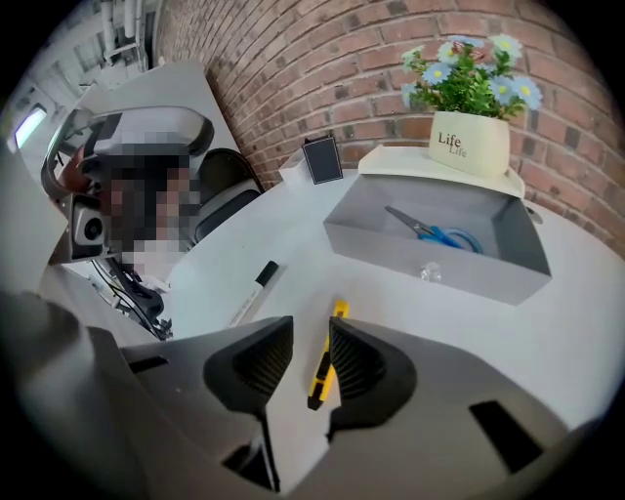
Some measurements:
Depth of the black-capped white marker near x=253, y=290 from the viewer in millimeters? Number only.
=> 183
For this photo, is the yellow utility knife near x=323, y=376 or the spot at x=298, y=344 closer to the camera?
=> yellow utility knife near x=323, y=376
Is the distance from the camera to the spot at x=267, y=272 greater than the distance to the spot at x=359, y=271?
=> yes
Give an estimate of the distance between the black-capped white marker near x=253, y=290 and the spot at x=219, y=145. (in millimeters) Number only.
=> 742
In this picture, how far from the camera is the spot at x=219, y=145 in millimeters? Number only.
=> 540
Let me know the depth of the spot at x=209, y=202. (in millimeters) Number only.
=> 565
